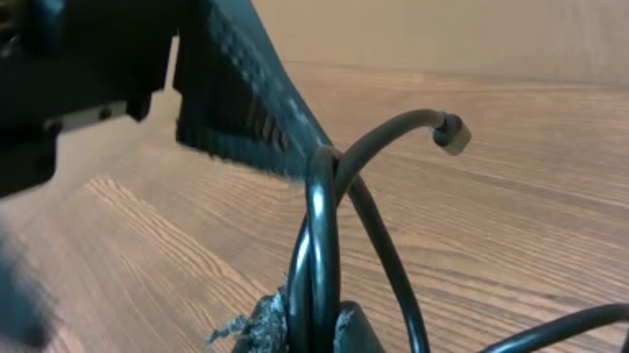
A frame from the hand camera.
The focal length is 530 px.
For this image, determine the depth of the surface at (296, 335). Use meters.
It's about 0.082 meters away.
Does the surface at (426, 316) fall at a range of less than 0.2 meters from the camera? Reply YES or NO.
NO
